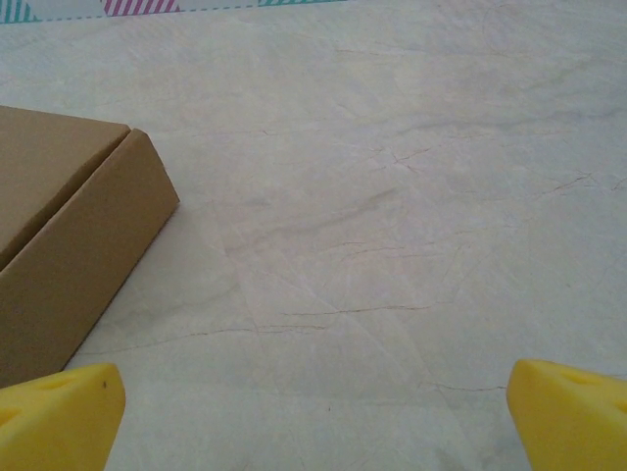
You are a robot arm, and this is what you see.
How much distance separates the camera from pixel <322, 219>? approximately 20.1 centimeters
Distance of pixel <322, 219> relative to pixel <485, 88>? approximately 15.1 centimeters
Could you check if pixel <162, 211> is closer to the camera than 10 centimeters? no
